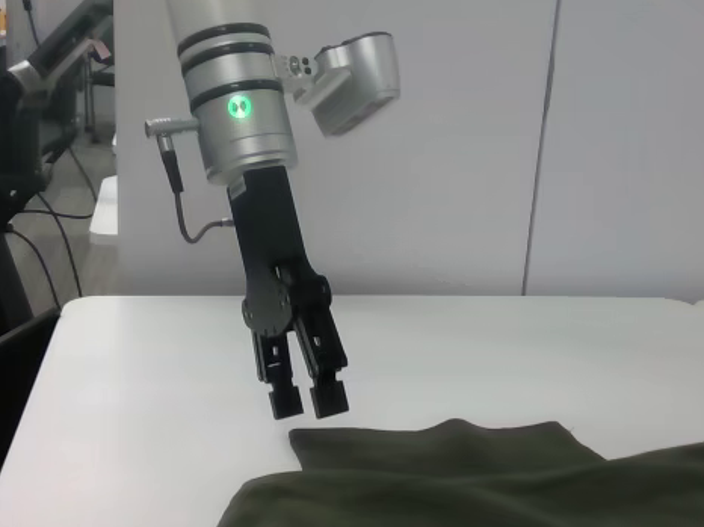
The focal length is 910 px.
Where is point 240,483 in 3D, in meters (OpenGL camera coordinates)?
(-0.065, -0.128, -0.535)

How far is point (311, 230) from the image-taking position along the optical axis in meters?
0.881

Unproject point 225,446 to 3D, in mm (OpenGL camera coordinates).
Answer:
(-79, -115, -576)

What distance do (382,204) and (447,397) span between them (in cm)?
27.0

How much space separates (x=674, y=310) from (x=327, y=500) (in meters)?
0.514

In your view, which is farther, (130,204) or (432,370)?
(130,204)

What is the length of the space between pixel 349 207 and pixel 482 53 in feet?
0.619

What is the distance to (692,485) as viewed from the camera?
0.553 metres

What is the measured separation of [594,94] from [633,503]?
0.455m

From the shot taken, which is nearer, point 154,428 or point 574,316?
point 154,428

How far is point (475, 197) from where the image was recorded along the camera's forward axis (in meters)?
0.888

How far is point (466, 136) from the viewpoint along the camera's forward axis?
0.867 m

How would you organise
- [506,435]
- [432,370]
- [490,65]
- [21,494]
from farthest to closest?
[490,65]
[432,370]
[506,435]
[21,494]

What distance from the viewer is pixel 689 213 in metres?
0.917

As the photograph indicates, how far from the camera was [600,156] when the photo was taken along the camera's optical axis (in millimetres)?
887

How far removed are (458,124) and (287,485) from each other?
0.455 m

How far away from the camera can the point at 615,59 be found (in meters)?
0.858

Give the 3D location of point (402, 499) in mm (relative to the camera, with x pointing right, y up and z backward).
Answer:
(28, -129, -505)

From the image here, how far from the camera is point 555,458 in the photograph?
57.9 cm

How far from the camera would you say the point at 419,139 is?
86.3 centimetres

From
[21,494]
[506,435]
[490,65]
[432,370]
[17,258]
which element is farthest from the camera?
[17,258]

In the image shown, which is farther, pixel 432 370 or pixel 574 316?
pixel 574 316

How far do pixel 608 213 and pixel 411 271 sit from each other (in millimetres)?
201
